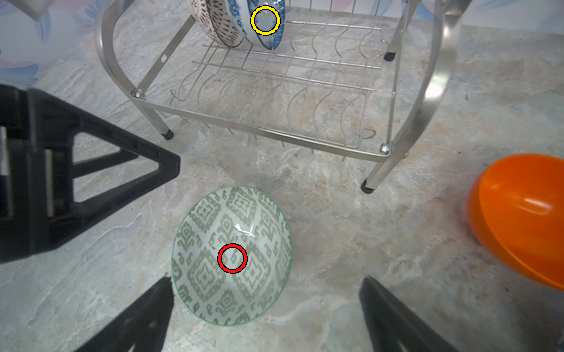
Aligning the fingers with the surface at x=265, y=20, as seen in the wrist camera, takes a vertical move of 15.5 centimetres up.
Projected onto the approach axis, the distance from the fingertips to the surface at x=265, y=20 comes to 32.6 centimetres.
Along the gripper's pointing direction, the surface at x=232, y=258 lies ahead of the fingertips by 11.1 centimetres.
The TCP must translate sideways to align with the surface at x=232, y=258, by 4.7 centimetres to the left.
